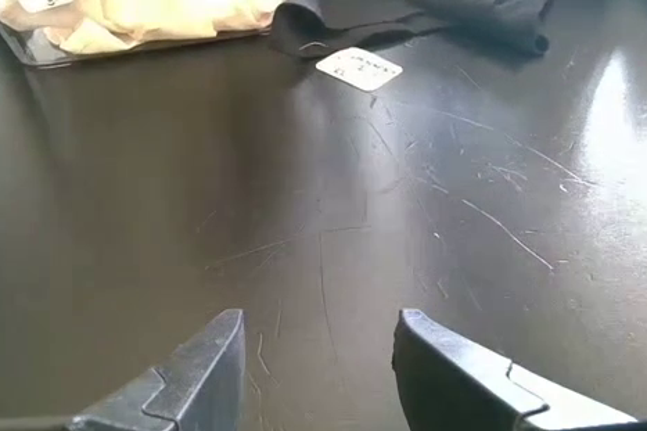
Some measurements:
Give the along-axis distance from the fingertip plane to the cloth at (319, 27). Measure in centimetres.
around 25 centimetres

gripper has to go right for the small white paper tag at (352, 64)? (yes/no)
yes

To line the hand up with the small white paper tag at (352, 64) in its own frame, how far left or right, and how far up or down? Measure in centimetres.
right by 4 centimetres / up by 7 centimetres

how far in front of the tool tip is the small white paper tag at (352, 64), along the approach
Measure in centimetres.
around 23 centimetres

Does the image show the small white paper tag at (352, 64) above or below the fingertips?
above

